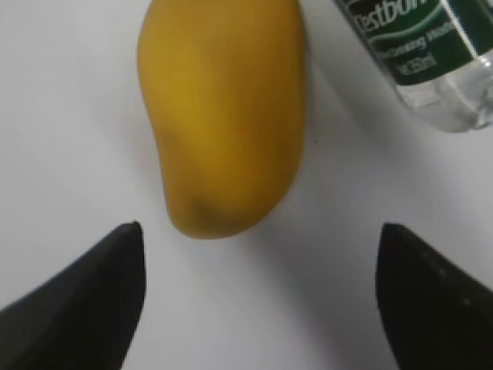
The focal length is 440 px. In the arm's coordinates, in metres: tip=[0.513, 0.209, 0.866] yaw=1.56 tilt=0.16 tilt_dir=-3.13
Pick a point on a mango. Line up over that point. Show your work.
Mango: at (220, 48)
Going straight down, the gripper lands at: (258, 200)
Error right in the image: about -0.014 m
Error up in the image: about 0.057 m
Image right, in the arm's axes = (cos(yaw), sin(yaw)) = (cos(1.56), sin(1.56)) = (0.011, 1.000)
Image up, in the arm's axes = (-sin(yaw), cos(yaw)) = (-1.000, 0.011)
Move = error right * image right + error up * image up = -0.014 * (0.011, 1.000) + 0.057 * (-1.000, 0.011) = (-0.057, -0.013) m
Goal = tip + move = (0.513, 0.209) + (-0.057, -0.013) = (0.456, 0.196) m
Distance to move = sqrt((-0.057)^2 + (-0.013)^2) = 0.058 m
Lined up already (within 0.02 m)? 0.058 >= 0.02, so no
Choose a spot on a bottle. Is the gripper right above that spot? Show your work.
Bottle: at (442, 7)
Going straight down, the gripper lands at: (258, 200)
Error right in the image: about 0.060 m
Error up in the image: about 0.071 m
Image right, in the arm's axes = (cos(yaw), sin(yaw)) = (cos(1.56), sin(1.56)) = (0.011, 1.000)
Image up, in the arm's axes = (-sin(yaw), cos(yaw)) = (-1.000, 0.011)
Move = error right * image right + error up * image up = 0.060 * (0.011, 1.000) + 0.071 * (-1.000, 0.011) = (-0.070, 0.061) m
Goal = tip + move = (0.513, 0.209) + (-0.070, 0.061) = (0.443, 0.270) m
Distance to move = sqrt((-0.070)^2 + 0.061^2) = 0.093 m
Lined up (within 0.02 m)? 0.093 >= 0.02, so no
